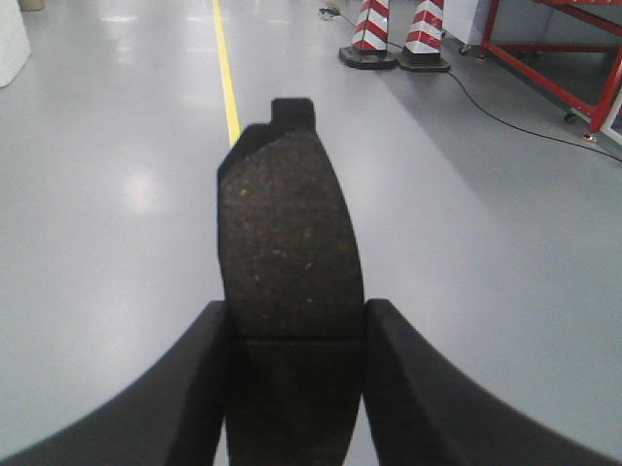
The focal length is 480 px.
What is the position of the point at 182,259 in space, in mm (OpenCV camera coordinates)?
(-393, 159, 1600)

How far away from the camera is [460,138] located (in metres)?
2.539

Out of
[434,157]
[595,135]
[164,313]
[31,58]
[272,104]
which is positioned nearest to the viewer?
[272,104]

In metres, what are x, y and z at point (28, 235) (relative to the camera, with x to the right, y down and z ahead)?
(-0.928, 0.079, 1.650)

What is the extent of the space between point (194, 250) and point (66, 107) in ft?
4.557

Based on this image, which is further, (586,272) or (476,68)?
(476,68)

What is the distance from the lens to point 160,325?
1369 millimetres

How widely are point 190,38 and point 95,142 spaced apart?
170.3 centimetres

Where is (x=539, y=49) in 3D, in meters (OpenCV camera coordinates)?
(1.842, -1.257, 3.695)

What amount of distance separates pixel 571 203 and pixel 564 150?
52.4 cm

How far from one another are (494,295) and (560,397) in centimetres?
37.6

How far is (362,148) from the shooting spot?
92.95 inches

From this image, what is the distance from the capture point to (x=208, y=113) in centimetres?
255.3

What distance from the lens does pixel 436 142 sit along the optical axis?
247.5cm

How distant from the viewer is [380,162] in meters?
2.253

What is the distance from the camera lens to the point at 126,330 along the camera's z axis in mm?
1347

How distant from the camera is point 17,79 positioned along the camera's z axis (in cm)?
276.2

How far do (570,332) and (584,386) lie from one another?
0.197 meters

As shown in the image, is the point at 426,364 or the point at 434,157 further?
the point at 434,157

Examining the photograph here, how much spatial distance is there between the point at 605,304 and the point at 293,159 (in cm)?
180.1

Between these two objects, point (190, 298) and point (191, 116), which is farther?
point (191, 116)

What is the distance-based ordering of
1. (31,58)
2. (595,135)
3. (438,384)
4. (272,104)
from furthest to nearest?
(31,58) > (595,135) > (272,104) > (438,384)

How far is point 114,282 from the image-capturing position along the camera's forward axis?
4.903ft
